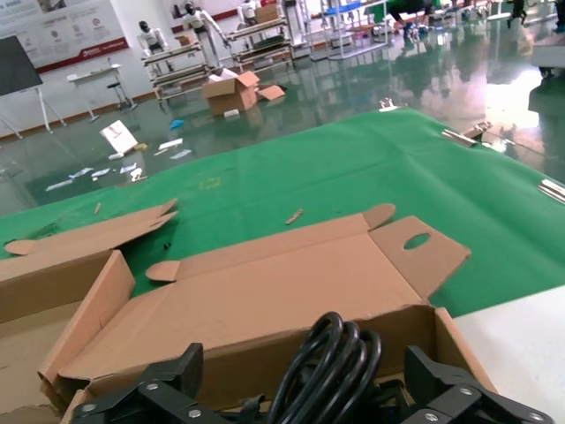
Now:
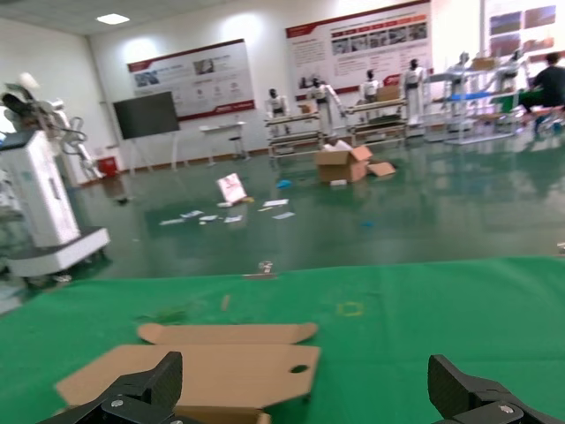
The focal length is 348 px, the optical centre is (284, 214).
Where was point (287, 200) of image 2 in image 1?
[182, 139]
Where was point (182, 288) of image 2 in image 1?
[53, 210]
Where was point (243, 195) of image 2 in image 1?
[134, 143]
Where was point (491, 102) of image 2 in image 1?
[365, 13]
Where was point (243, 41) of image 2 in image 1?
out of view
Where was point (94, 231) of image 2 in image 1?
out of view
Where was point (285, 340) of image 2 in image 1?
[151, 216]
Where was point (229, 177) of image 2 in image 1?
[114, 126]
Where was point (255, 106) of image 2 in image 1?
[128, 44]
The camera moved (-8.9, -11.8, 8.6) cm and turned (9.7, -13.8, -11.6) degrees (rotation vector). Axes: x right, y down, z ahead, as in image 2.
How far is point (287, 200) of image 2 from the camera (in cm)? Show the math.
Same point in image 1: (182, 139)
Lens distortion: small
With the camera's turn undone = (182, 139) rotated by (-9.7, 13.8, 11.6) degrees = (280, 191)
Disparity in y = 191 - 200 = -9 px, too small to triangulate
Depth: about 415.8 cm
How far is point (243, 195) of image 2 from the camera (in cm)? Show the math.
Same point in image 1: (134, 143)
Lens distortion: small
With the camera's turn undone = (134, 143) rotated by (-9.7, 13.8, 11.6) degrees = (237, 187)
Disparity in y = 187 - 195 = -8 px, too small to triangulate
Depth: about 436.0 cm
